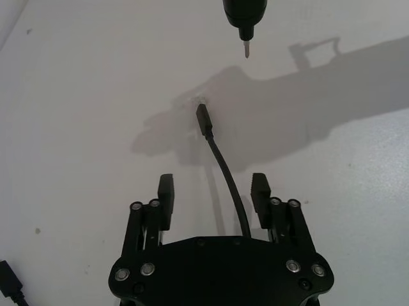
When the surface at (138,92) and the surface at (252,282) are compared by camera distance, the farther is the surface at (138,92).
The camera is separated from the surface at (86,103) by 0.235 metres.
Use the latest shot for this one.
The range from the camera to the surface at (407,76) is 0.211 metres.
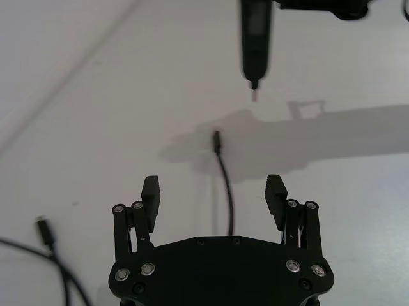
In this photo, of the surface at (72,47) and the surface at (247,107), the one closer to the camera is the surface at (247,107).
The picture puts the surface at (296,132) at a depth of 0.309 metres.
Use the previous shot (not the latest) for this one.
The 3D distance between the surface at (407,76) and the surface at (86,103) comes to 0.284 metres.
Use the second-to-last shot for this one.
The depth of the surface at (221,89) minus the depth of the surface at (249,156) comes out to 0.034 metres.
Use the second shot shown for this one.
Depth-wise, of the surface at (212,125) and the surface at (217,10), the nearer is the surface at (212,125).
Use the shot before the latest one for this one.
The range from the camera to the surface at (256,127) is 0.201 metres.
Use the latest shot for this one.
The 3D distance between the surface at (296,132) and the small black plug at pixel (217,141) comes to 0.098 metres.
